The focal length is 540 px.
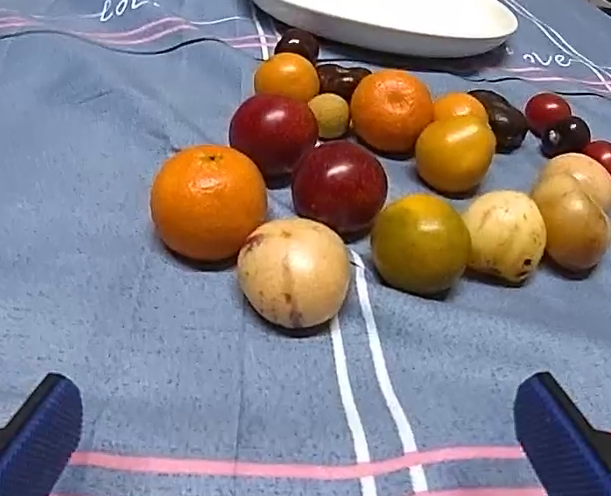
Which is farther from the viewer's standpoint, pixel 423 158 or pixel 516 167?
pixel 516 167

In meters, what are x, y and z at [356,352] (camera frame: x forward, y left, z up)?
(0.187, -0.018, -0.037)

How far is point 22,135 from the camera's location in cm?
25.8

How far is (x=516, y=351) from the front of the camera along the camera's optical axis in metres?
0.179

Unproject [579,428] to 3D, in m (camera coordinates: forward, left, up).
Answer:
(0.085, -0.050, -0.033)

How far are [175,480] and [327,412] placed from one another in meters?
0.053

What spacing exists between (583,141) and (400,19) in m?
0.236

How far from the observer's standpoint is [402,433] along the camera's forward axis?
14.9cm

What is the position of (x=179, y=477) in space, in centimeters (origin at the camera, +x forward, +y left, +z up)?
(12.9, 3.3, -6.0)

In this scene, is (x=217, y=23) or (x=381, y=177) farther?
(x=217, y=23)

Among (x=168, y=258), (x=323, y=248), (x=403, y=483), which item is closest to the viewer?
(x=403, y=483)

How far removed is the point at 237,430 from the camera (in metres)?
0.147

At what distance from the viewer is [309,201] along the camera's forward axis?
0.712ft

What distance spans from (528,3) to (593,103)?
0.878ft

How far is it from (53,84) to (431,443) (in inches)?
11.44

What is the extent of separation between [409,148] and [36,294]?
0.197 meters

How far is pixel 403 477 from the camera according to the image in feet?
0.442

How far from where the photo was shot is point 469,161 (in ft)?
0.821

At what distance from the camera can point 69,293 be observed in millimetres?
186

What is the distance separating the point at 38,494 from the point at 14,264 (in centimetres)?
13.3

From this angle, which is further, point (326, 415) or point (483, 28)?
point (483, 28)

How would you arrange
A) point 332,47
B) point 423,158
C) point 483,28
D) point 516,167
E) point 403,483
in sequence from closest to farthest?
point 403,483
point 423,158
point 516,167
point 332,47
point 483,28

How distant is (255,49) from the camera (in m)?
0.371
